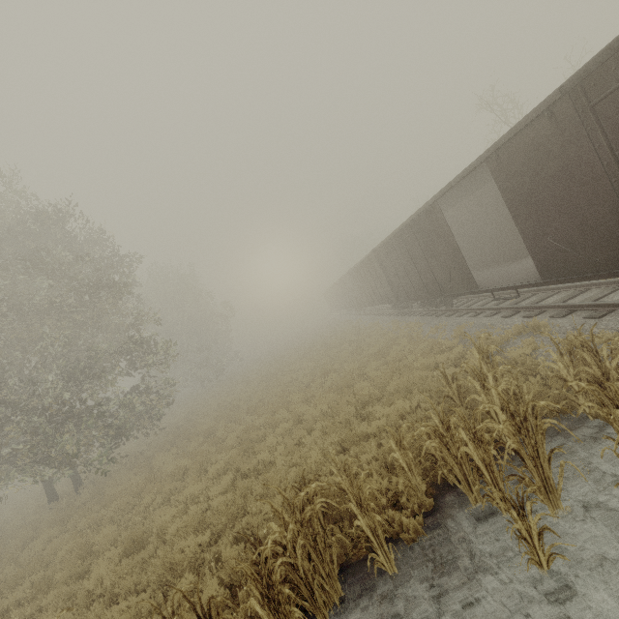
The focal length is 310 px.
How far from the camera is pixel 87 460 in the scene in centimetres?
1487

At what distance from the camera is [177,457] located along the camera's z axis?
549 inches

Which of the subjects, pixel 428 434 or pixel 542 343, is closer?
pixel 428 434

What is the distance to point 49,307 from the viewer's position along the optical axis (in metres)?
13.4

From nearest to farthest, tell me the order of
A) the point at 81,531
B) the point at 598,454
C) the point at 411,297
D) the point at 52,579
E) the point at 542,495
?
the point at 542,495
the point at 598,454
the point at 52,579
the point at 81,531
the point at 411,297

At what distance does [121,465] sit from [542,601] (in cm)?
1850

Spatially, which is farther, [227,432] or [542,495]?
[227,432]

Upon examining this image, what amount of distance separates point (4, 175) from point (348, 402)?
20726 millimetres

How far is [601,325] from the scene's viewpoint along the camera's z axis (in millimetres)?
7000

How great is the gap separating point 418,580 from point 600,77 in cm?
807

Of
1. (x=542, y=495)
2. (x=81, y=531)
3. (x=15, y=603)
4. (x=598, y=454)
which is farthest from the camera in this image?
(x=81, y=531)

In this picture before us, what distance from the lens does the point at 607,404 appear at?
4859mm

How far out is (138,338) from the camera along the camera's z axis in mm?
14820

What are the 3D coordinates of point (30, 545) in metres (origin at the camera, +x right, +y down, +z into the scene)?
(-10.15, 8.60, 11.26)

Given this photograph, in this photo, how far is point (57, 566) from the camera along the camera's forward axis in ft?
28.7

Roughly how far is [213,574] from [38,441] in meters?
10.8

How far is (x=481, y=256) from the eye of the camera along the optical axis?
1513 centimetres

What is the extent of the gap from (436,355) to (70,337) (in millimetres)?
16735

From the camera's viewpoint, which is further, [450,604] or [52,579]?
[52,579]

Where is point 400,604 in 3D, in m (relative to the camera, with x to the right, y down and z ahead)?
(1.18, 3.81, 4.00)

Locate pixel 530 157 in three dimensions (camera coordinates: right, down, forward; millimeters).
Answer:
(4750, -3274, 6652)

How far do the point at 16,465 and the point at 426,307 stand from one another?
69.5 feet
